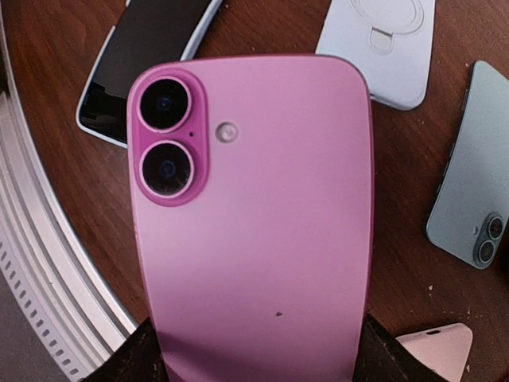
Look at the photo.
<question>If the teal phone were removed, would the number of items to the right of the gripper, from the camera's view, go down?</question>
<answer>yes</answer>
<question>In a left-to-right scan of the image, is the teal phone met before or after the midpoint?</question>
<answer>after</answer>
<question>To centre the white case at x=384, y=36 in a zoomed-in view, which direction should the view window pan, left or right?</question>
<answer>right</answer>
